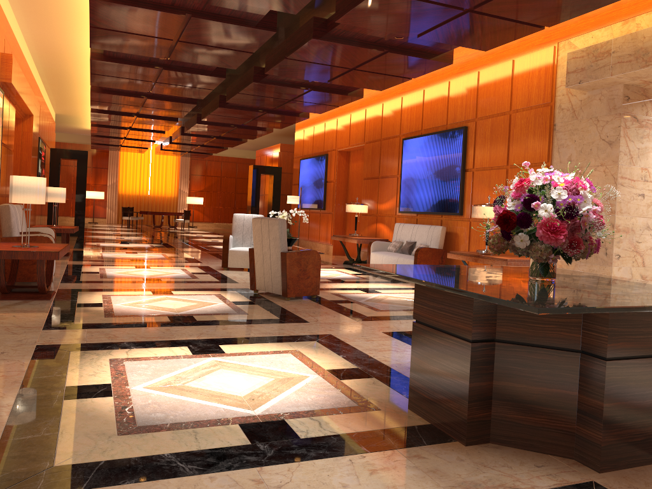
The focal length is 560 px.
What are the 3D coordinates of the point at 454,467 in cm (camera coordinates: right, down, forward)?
(55, 105, 241)

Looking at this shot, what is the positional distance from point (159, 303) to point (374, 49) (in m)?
4.30

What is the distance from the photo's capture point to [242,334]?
15.5 ft

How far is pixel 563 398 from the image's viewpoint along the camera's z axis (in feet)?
8.40

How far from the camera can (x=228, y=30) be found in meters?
7.07

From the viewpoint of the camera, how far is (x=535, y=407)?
2.60 metres

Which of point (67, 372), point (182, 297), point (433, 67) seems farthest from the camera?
point (433, 67)

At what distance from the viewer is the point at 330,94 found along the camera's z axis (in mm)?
10585

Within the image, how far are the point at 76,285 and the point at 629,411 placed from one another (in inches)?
248

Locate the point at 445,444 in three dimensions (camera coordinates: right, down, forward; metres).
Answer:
(0.56, 1.04, 2.65)

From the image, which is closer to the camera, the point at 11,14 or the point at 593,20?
the point at 593,20

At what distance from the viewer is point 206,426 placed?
2705 mm

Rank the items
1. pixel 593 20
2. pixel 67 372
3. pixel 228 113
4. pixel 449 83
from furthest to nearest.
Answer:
pixel 228 113 → pixel 449 83 → pixel 593 20 → pixel 67 372

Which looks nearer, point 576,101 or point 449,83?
point 576,101

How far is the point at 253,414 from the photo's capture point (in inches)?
114

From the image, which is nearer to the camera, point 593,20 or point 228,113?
point 593,20

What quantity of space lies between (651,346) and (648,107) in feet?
17.1

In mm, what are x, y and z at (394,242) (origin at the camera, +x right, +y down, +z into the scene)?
(1256, 385, 10355)

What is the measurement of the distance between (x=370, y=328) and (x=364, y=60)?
14.5 feet

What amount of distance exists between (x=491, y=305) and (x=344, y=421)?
37.2 inches

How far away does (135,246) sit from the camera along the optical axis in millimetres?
13695

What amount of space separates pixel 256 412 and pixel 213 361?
3.31 feet

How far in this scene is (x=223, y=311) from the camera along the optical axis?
577cm
